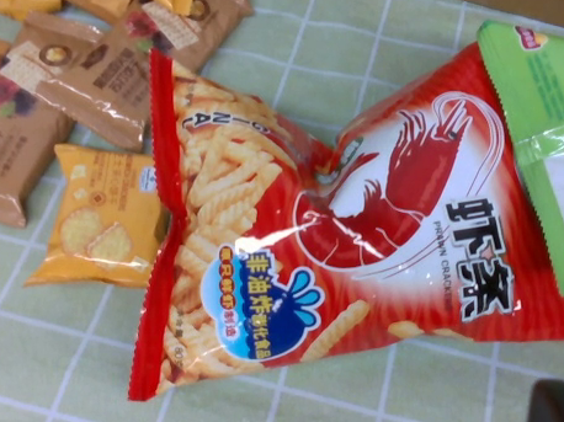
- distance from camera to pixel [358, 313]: 31 cm
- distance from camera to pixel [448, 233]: 32 cm
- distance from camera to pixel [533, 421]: 11 cm
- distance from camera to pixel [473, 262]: 32 cm
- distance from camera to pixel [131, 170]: 37 cm
